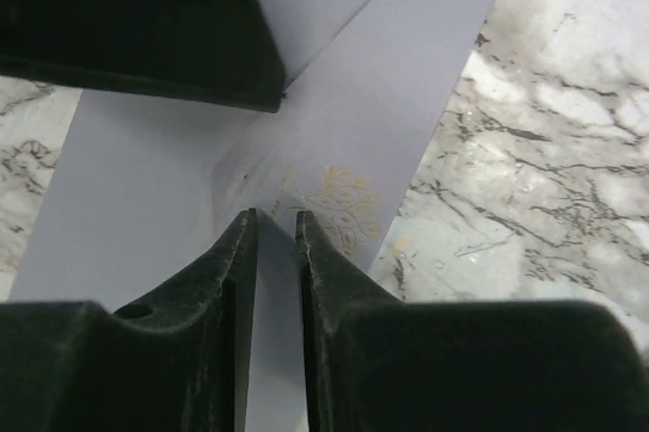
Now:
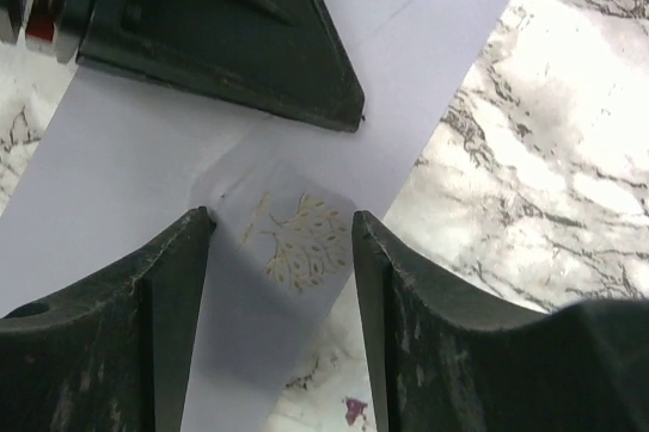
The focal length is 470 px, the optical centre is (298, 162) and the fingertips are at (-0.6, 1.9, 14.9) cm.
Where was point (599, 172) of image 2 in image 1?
[564, 81]
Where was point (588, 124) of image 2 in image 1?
[551, 30]
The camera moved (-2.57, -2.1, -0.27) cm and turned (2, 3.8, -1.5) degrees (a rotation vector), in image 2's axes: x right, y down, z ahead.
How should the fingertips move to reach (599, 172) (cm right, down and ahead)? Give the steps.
Match in image 1: (564, 81)
Lens distortion: small
Without the rotation = (564, 81) rotated by (-2, -3.8, 1.5) degrees = (525, 107)
Shift in x = 525 - 599 = -74 px
Pixels from centre = 525 - 298 = 227 px
Depth = (focal length * move right - pixels from centre * move ahead) / shift = (470 * (-2.57) - 227 * (-0.27)) / (-74) = (-1207.9 - (-61.29)) / (-74) = -1146.61 / (-74) = 15.5 cm
Right of the camera = (x - centre x) * depth / focal length = (599 - 298) * 15.5 / 470 = 9.9 cm
Down from the camera = (y - centre y) * depth / focal length = (172 - 162) * 15.5 / 470 = 0.3 cm
Offset = (right, down, depth) - fingertips = (9.9, 0.3, 15.5) - (-0.6, 1.9, 14.9) = (10.5, -1.6, 0.6) cm
Is that point where the fingertips would close? no
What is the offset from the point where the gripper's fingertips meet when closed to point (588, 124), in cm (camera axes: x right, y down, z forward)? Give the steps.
Match in image 1: (551, 30)
Lens distortion: small
Without the rotation = (551, 30) rotated by (-2, -3.8, 1.5) degrees = (513, 57)
Shift in x = 513 - 588 = -75 px
Pixels from centre = 513 - 298 = 215 px
Depth = (focal length * move right - pixels from centre * move ahead) / shift = (470 * (-2.57) - 215 * (-0.27)) / (-75) = (-1207.9 - (-58.05)) / (-75) = -1149.85 / (-75) = 15.3 cm
Right of the camera ≈ 9.6 cm
Down from the camera ≈ -1.2 cm
Offset = (right, down, depth) - fingertips = (9.6, -1.2, 15.3) - (-0.6, 1.9, 14.9) = (10.2, -3.1, 0.4) cm
Is that point where the fingertips would close? no
